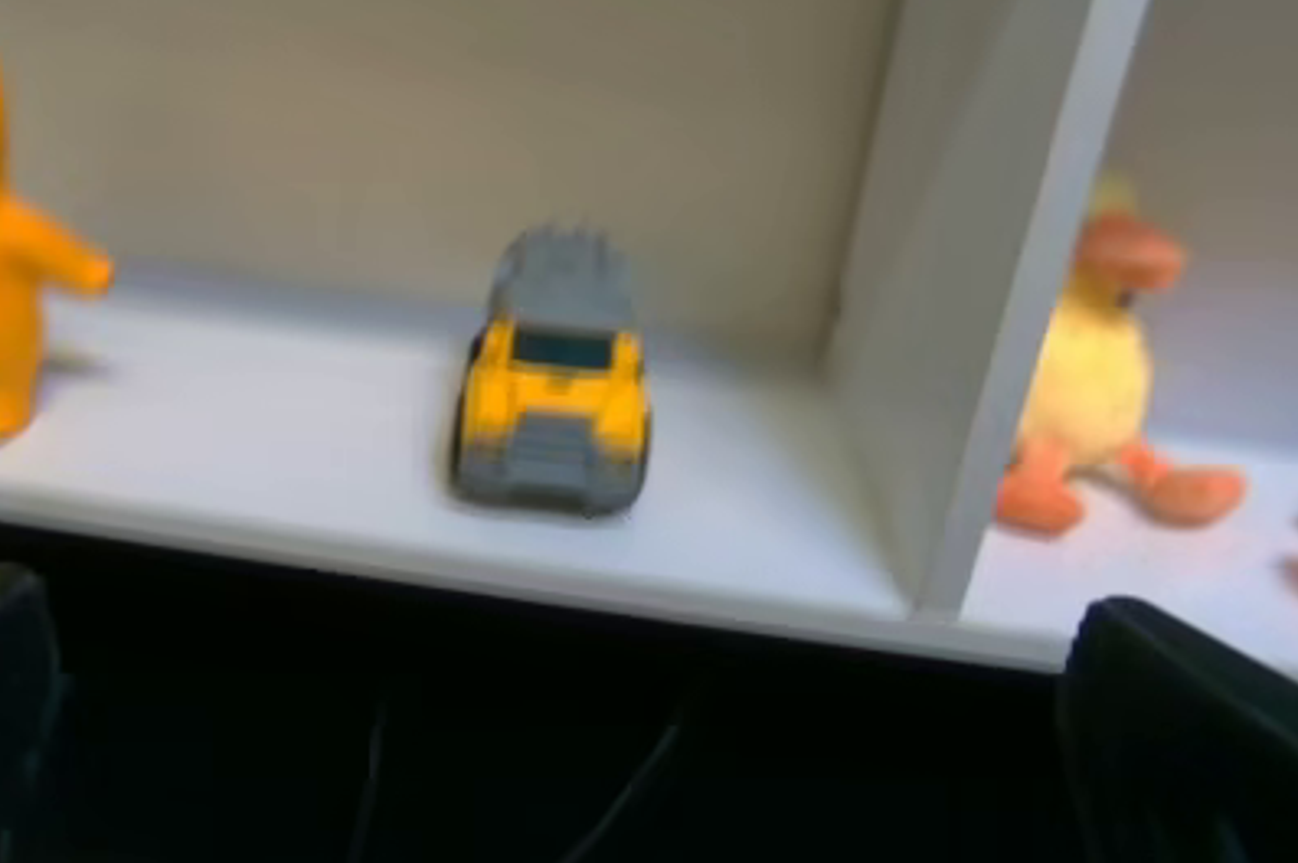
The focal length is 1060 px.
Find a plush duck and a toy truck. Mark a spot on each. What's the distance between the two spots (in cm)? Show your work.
Plush duck: pixel (1090, 397), depth ≈ 36.5 cm
Toy truck: pixel (550, 416), depth ≈ 31.9 cm
Difference in the image plane ≈ 18.9 cm
Depth difference = 36.5 − 31.9 = 4.6 cm
Distance = √(difference in the image plane² + depth difference²) = √(18.9² + 4.6²) = 19.5 cm
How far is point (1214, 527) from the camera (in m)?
0.366
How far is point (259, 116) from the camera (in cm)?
47.4
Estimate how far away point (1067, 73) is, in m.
0.254
